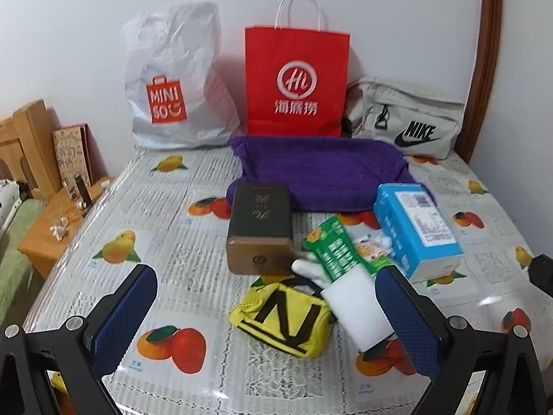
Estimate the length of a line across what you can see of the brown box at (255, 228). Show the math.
True span ~ 7.7 cm
Edge pixels: (228, 227), (292, 230)
Span in the image = sqrt((292 - 228)**2 + (230 - 227)**2) = 64 px
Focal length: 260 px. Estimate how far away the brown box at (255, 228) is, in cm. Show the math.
Distance from the camera = focal length * true span / span in the image = 260 * 7.7 / 64 = 31.3 cm
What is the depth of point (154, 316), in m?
0.27
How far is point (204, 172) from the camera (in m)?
0.52
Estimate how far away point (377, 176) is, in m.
0.51
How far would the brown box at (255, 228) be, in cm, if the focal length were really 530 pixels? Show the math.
Distance from the camera = focal length * true span / span in the image = 530 * 7.7 / 64 = 63.8 cm
